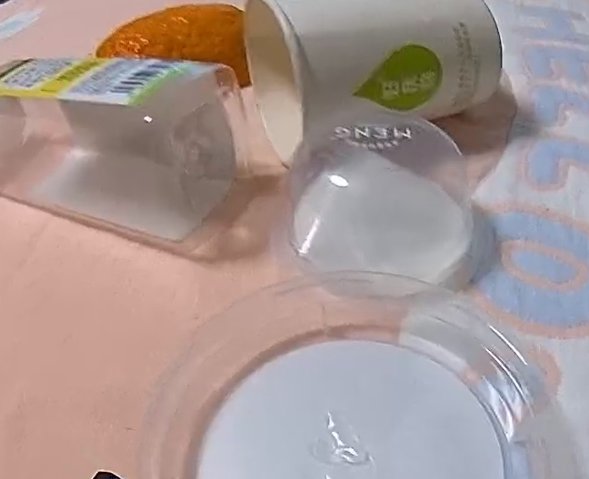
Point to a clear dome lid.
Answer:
[382, 207]

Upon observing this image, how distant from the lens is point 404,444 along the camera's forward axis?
0.128m

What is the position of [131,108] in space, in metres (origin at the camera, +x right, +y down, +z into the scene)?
(-0.049, -0.040, 0.161)

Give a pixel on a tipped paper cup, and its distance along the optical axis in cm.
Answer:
(382,62), 17.7 cm

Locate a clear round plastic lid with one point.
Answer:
(354, 471)

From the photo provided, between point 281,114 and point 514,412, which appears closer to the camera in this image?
point 514,412

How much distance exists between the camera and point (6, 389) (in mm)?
158

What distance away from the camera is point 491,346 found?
0.145 m

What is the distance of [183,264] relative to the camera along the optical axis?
18.6 cm

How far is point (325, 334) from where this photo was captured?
0.156 metres

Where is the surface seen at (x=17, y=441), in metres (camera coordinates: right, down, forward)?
(-0.084, 0.056, 0.143)

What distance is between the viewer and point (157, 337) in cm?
16.4

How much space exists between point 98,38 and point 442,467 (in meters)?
0.375

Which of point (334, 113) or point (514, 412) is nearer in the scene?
point (514, 412)

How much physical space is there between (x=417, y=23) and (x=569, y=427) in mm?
139

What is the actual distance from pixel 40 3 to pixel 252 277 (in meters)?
0.522

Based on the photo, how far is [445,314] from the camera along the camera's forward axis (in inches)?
6.08

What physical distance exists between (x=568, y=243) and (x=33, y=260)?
0.195 m

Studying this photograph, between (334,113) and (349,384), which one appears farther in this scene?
(334,113)

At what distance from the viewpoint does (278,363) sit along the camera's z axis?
151 mm
